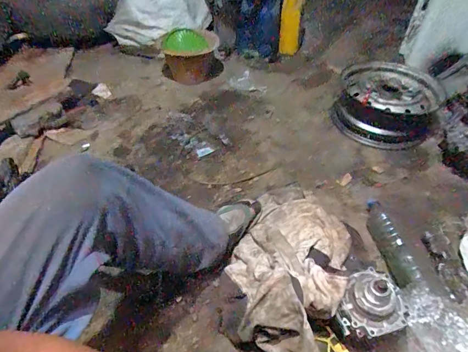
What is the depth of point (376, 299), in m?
0.563
